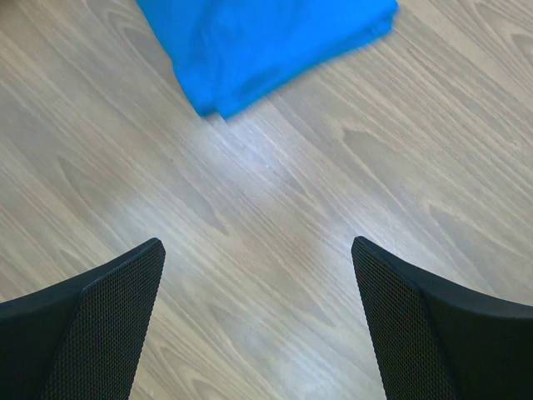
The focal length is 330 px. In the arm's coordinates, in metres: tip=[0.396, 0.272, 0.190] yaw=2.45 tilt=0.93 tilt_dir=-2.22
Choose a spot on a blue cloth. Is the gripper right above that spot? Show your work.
Blue cloth: pixel (234, 50)
Spot straight below the gripper: (273, 231)
Error right in the image ~ -0.036 m
Error up in the image ~ 0.179 m
Image right, in the arm's axes = (cos(yaw), sin(yaw)) = (cos(2.45), sin(2.45)) = (-0.770, 0.638)
Image up, in the arm's axes = (-sin(yaw), cos(yaw)) = (-0.638, -0.770)
Move = error right * image right + error up * image up = -0.036 * (-0.770, 0.638) + 0.179 * (-0.638, -0.770) = (-0.086, -0.161) m
Goal = tip + move = (0.396, 0.272) + (-0.086, -0.161) = (0.310, 0.111) m
Distance to move = sqrt((-0.086)**2 + (-0.161)**2) = 0.183 m
Lined up (within 0.02 m)? 0.183 >= 0.02, so no
